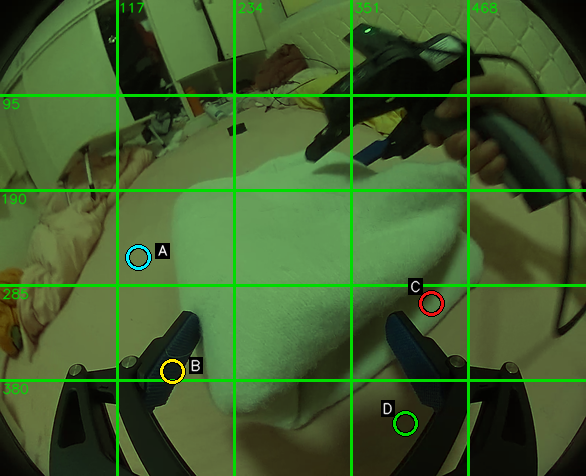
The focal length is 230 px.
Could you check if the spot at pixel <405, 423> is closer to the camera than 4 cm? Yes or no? No
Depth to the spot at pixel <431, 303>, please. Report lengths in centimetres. 14.1 cm
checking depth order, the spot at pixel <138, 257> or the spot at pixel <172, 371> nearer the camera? The spot at pixel <172, 371>
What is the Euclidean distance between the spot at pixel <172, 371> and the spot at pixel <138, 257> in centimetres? 35.8 cm
